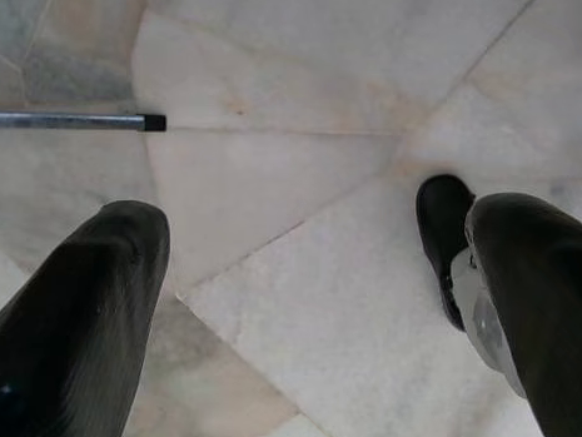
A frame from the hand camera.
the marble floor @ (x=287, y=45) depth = 63 centimeters.
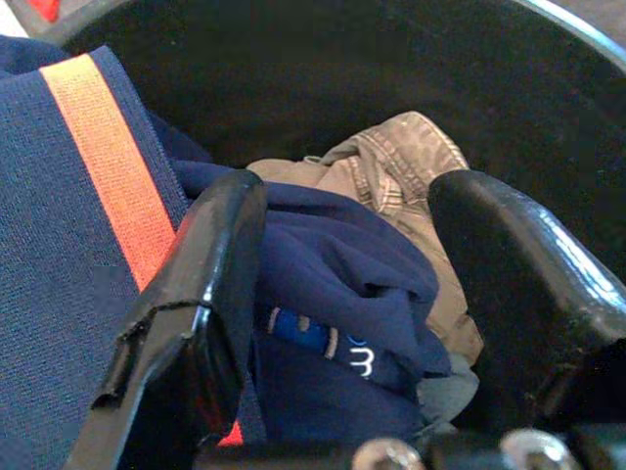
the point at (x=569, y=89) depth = 21 centimeters.
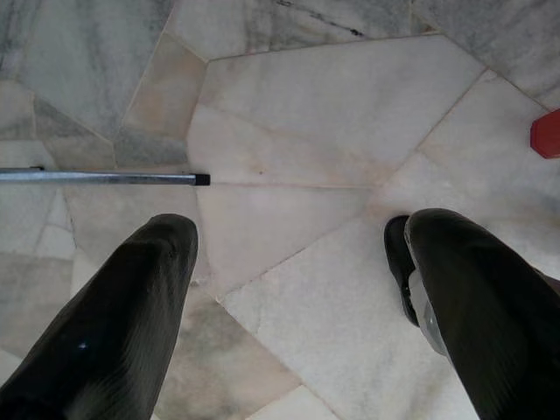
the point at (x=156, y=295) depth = 7 centimeters.
